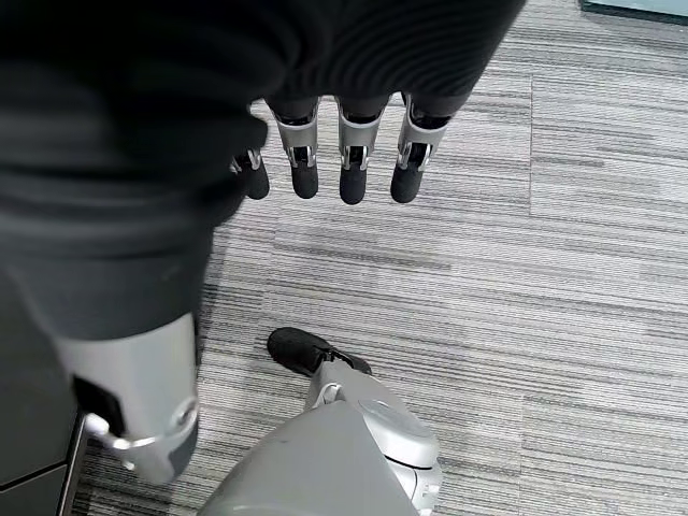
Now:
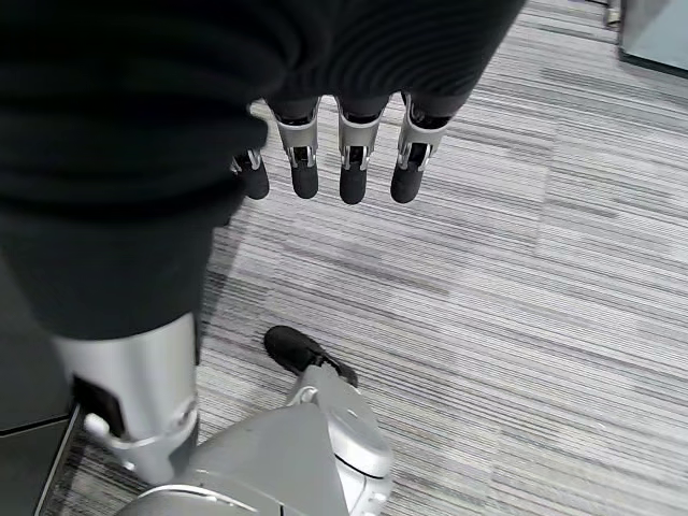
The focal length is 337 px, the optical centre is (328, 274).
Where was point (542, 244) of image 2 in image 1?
[535, 203]
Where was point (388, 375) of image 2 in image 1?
[401, 360]
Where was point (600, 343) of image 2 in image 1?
[606, 292]
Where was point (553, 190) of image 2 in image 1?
[538, 148]
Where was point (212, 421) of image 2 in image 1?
[225, 440]
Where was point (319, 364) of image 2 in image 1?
[332, 360]
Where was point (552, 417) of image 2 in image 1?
[571, 374]
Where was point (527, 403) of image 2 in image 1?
[544, 365]
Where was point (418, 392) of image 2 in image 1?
[435, 373]
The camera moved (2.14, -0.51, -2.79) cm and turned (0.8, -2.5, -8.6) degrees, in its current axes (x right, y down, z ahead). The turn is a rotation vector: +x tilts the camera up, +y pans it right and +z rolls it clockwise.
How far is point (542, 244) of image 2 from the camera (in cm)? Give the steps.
In image 1: (535, 203)
Lens distortion: small
Corrected for the turn = (535, 203) rotated by (-0.8, 2.5, 8.6) degrees = (564, 240)
Shift in x = 564 - 542 = 22 px
Pixels from centre = 564 - 328 = 236 px
Depth = (focal length * move right - pixels from centre * move ahead) / shift = (337 * 2.14 - 236 * (-2.79)) / 22 = (721.18 - (-658.44)) / 22 = 1379.62 / 22 = 62.7 cm
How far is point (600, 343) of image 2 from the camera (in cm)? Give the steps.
In image 1: (606, 292)
Lens distortion: small
Corrected for the turn = (606, 292) rotated by (-0.8, 2.5, 8.6) degrees = (626, 342)
Shift in x = 626 - 600 = 26 px
Pixels from centre = 626 - 328 = 298 px
Depth = (focal length * move right - pixels from centre * move ahead) / shift = (337 * 2.14 - 298 * (-2.79)) / 26 = (721.18 - (-831.42)) / 26 = 1552.6 / 26 = 59.7 cm
